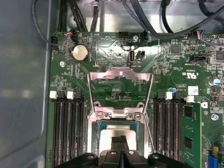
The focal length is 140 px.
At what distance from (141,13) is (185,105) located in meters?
0.112

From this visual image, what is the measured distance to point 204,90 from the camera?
17.5 cm

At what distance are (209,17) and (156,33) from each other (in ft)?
0.229

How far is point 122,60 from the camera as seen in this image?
0.180m

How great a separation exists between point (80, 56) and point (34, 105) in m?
0.078

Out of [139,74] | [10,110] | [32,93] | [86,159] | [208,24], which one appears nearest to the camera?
[86,159]

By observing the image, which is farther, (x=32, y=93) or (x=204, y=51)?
(x=204, y=51)

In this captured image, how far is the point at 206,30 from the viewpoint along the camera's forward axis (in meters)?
0.192

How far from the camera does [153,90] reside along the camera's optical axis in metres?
0.176

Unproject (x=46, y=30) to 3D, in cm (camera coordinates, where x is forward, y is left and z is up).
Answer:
(17.4, 8.2, 7.0)

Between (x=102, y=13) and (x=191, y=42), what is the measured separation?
0.129 m

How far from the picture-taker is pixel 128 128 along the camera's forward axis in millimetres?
167

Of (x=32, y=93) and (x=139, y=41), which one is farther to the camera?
(x=139, y=41)

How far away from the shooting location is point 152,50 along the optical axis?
180 millimetres

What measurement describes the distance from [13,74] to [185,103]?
0.591 ft

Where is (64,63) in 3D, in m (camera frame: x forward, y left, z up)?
(0.181, 0.061, 0.029)

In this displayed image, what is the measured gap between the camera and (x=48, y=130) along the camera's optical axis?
174 mm

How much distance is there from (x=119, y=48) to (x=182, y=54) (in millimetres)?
83

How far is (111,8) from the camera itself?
200 millimetres

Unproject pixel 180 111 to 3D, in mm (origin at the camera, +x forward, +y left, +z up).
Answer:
(168, -84, -31)

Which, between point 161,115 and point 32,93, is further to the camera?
point 161,115

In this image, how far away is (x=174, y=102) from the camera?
0.166 meters

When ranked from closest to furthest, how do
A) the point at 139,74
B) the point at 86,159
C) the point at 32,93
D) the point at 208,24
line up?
the point at 86,159 → the point at 32,93 → the point at 139,74 → the point at 208,24
